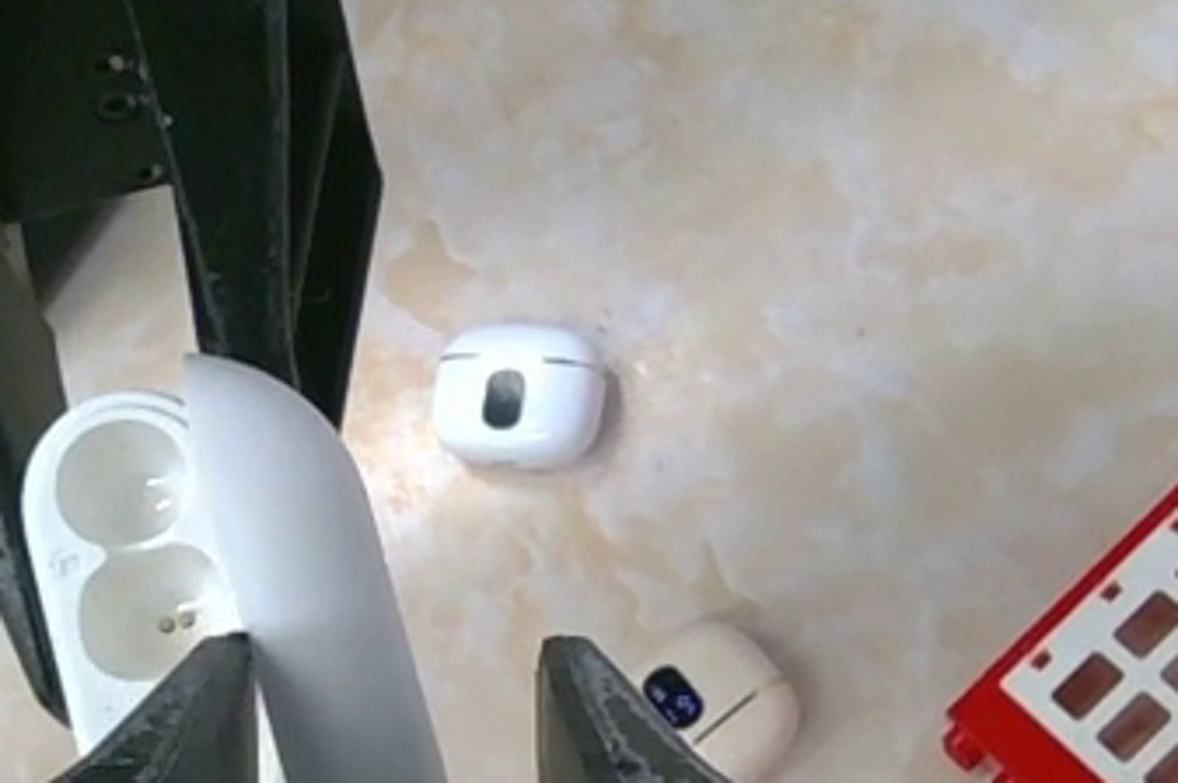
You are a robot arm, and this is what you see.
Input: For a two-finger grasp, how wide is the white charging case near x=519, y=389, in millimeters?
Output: roughly 53 millimeters
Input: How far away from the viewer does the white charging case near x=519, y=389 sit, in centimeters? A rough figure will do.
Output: roughly 46 centimeters
